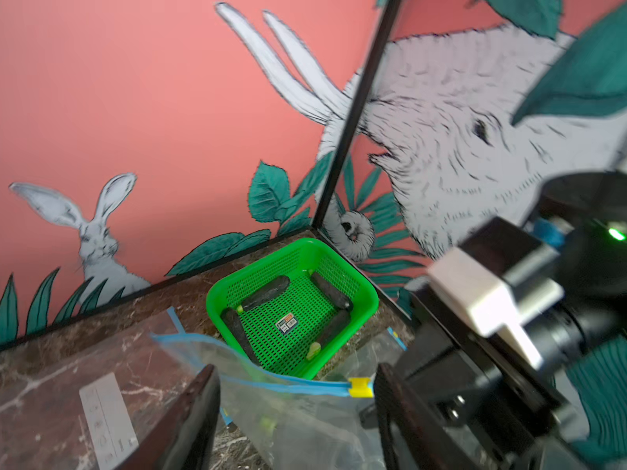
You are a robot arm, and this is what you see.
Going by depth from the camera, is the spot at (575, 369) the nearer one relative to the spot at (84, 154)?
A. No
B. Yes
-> A. No
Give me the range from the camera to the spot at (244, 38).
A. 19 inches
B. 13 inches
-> A. 19 inches
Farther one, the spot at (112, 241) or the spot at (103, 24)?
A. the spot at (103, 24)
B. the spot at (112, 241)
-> B. the spot at (112, 241)
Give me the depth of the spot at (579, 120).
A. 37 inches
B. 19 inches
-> B. 19 inches
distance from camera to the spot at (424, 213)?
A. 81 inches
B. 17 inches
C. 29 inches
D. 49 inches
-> C. 29 inches
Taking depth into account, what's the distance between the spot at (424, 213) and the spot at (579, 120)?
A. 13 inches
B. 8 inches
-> A. 13 inches
